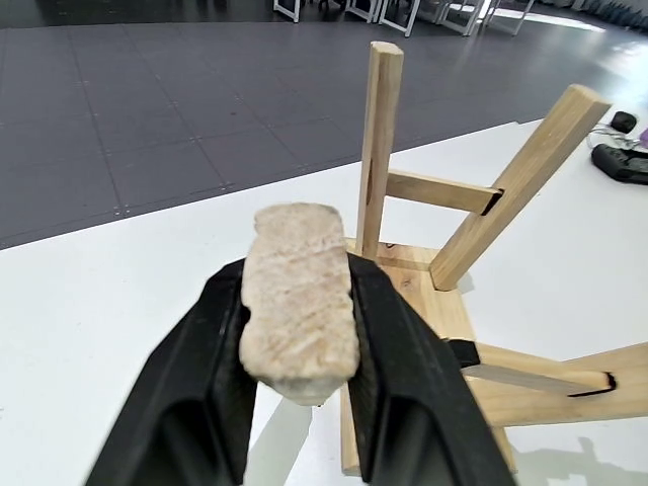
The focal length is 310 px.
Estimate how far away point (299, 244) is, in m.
0.07
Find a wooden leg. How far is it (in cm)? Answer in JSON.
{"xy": [577, 111], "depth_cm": 20.7}
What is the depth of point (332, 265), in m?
0.07
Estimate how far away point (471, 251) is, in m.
0.31
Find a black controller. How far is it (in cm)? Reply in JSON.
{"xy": [626, 166], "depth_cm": 64.7}
